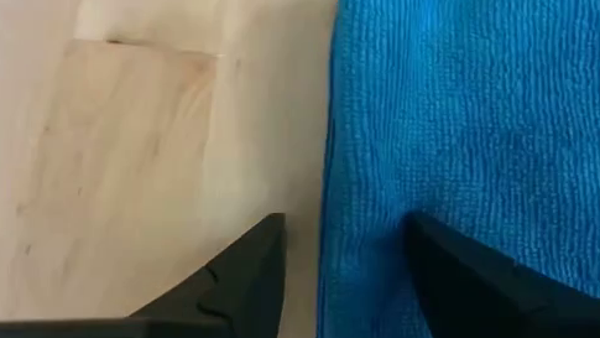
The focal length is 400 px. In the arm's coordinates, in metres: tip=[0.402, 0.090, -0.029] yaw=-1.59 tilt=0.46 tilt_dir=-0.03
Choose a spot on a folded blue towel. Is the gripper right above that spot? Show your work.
Folded blue towel: pixel (518, 126)
Where the gripper would land: (357, 231)
Error right in the image ≈ 0.039 m
Error up in the image ≈ 0.026 m
Image right, in the arm's axes = (cos(yaw), sin(yaw)) = (cos(-1.59), sin(-1.59)) = (-0.019, -1.000)
Image up, in the arm's axes = (-sin(yaw), cos(yaw)) = (1.000, -0.019)
Move = error right * image right + error up * image up = 0.039 * (-0.019, -1.000) + 0.026 * (1.000, -0.019) = (0.025, -0.039) m
Goal = tip + move = (0.402, 0.090) + (0.025, -0.039) = (0.427, 0.051) m
Length of the move = sqrt(0.025^2 + (-0.039)^2) = 0.046 m
Lined up (within 0.02 m)? 0.046 >= 0.02, so no
